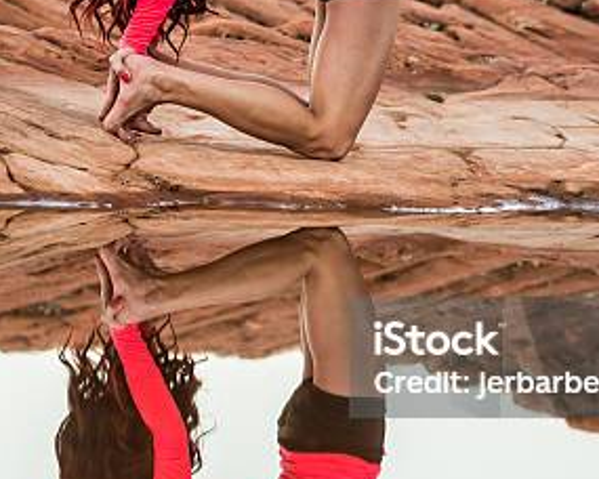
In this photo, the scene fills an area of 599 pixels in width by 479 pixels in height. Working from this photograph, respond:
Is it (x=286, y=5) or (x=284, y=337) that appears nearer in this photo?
(x=284, y=337)

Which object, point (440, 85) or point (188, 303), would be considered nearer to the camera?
point (188, 303)

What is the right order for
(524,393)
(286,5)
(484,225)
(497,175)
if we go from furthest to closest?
1. (286,5)
2. (497,175)
3. (484,225)
4. (524,393)

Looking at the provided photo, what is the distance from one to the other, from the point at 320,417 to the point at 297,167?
5185 mm

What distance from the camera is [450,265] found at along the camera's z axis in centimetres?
611

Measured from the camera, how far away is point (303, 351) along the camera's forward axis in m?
4.25

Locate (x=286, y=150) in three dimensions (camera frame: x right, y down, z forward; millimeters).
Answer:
(-74, -523, 9070)

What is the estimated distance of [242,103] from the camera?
26.5ft

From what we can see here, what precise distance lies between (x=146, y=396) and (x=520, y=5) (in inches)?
731

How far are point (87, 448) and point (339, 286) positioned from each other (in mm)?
2340

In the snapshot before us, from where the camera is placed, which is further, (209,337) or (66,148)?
(66,148)

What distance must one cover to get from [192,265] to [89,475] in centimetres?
292

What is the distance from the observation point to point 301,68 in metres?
13.3

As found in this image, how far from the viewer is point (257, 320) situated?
187 inches

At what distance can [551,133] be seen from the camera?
10815 millimetres

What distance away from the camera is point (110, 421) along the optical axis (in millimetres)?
3386

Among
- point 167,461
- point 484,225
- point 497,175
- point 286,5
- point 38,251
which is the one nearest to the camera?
point 167,461

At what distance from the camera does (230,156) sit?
8.70m

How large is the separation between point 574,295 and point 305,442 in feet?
7.66

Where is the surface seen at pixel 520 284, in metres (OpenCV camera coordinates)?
(0.79, 0.16, 5.62)

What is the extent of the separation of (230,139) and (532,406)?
226 inches

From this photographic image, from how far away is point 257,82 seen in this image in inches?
325

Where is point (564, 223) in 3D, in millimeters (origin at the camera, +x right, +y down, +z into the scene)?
(1371, -83, 8099)
